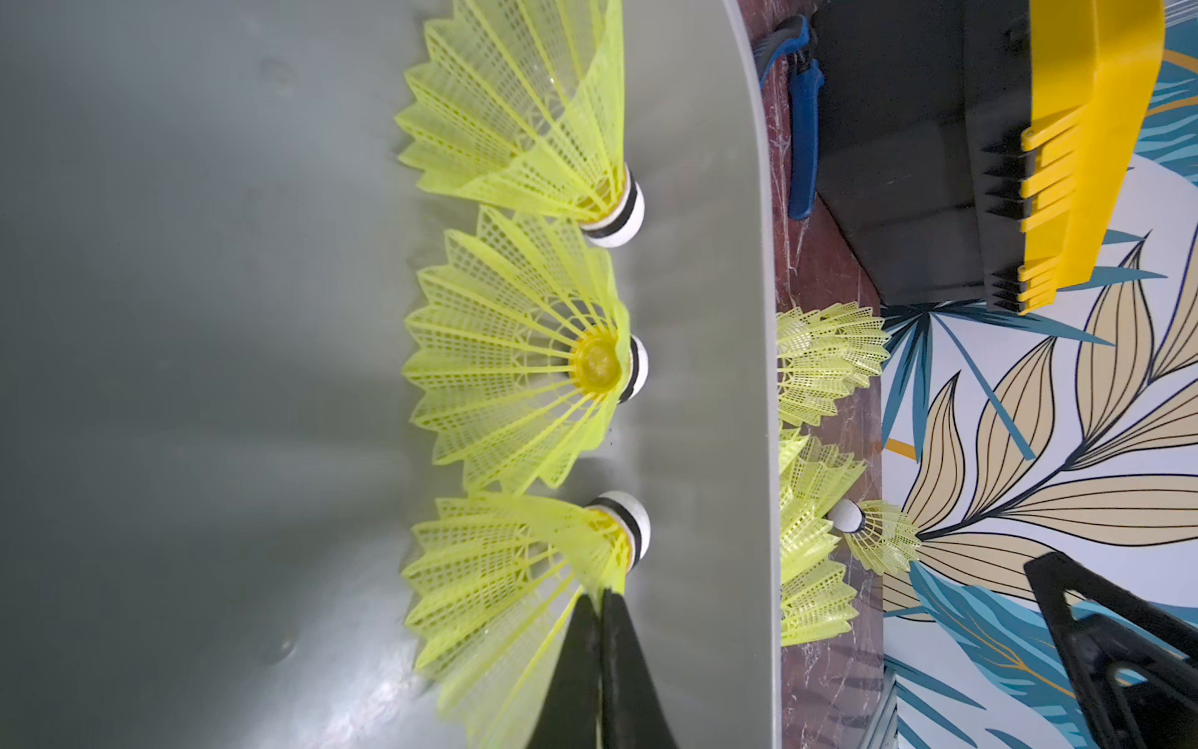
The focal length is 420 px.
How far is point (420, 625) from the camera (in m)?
0.114
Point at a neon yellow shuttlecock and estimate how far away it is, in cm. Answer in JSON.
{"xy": [880, 532], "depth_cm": 36.9}
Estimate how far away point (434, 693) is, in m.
0.117
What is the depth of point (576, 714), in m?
0.062
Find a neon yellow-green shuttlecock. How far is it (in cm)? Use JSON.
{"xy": [817, 597], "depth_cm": 21.4}
